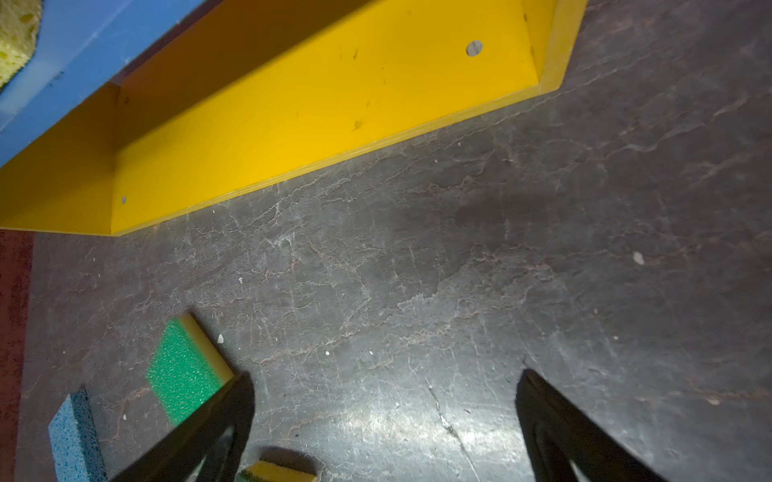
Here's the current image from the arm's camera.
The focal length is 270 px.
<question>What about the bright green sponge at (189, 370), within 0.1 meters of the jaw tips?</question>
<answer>no</answer>
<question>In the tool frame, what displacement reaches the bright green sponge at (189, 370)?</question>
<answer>left by 0.178 meters, down by 0.126 meters, forward by 0.107 meters</answer>
